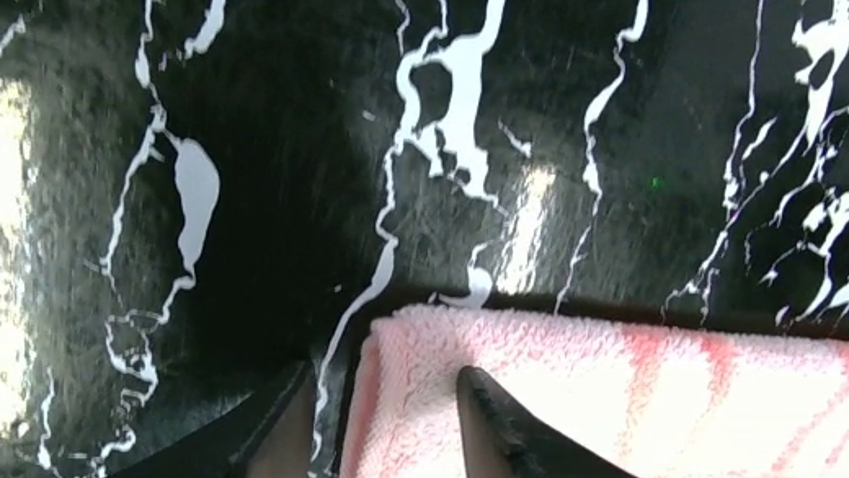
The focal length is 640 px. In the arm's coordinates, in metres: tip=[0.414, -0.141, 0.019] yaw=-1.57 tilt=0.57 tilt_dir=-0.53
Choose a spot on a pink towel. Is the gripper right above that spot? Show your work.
Pink towel: at (714, 416)
Where the gripper would land: (384, 382)
Offset right in the picture ≈ 0.092 m
Offset up in the picture ≈ -0.021 m
Picture right, in the arm's axes = (cos(yaw), sin(yaw)) = (cos(-1.57), sin(-1.57)) = (0.001, -1.000)
Picture up, in the arm's axes = (-sin(yaw), cos(yaw)) = (1.000, 0.001)
Move = offset right × picture right + offset up × picture up = 0.092 × (0.001, -1.000) + (-0.021) × (1.000, 0.001) = (-0.021, -0.092) m
New position = tip + move = (0.414, -0.141) + (-0.021, -0.092) = (0.393, -0.233) m
Length of the move = √((-0.021)² + (-0.092)²) = 0.094 m
Lined up (within 0.02 m)? 0.094 ≥ 0.02, so no
